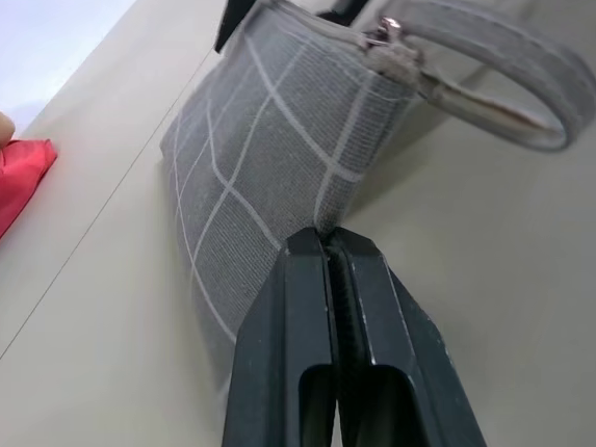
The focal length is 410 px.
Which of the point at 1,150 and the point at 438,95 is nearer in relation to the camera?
the point at 438,95

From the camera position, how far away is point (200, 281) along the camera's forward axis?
0.14 metres

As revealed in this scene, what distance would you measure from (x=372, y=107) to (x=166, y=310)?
0.14 metres

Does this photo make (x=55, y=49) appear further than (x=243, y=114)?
Yes

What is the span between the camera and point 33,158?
0.39 metres

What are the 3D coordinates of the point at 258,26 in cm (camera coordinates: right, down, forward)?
(-1.6, -7.8, 16.0)

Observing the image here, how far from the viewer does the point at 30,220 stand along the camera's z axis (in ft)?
1.14

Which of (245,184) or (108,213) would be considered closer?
(245,184)

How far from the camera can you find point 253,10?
174 millimetres

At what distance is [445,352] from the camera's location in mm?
62

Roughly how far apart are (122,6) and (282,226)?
2.161 ft

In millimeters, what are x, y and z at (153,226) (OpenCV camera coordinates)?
(-86, 1, 241)

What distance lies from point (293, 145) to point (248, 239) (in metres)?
0.03

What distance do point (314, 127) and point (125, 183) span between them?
23.6 cm

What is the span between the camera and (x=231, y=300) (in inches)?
4.79

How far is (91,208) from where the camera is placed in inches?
11.86

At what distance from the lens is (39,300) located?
268mm

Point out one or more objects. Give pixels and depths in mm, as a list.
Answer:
- fabric (262, 141): 120 mm
